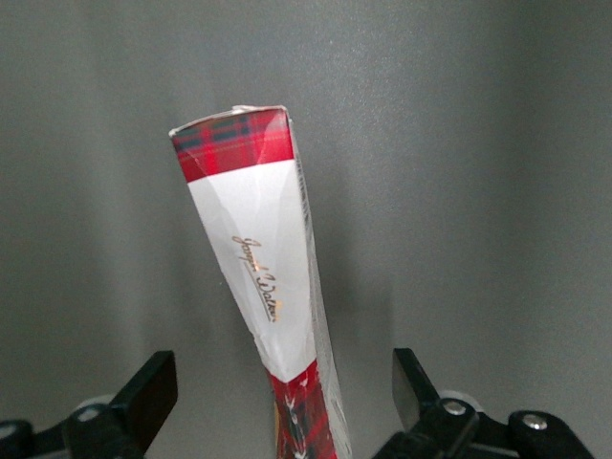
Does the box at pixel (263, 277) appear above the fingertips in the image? yes
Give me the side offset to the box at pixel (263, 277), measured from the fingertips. 0.4 centimetres left
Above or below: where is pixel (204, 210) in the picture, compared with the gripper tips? above
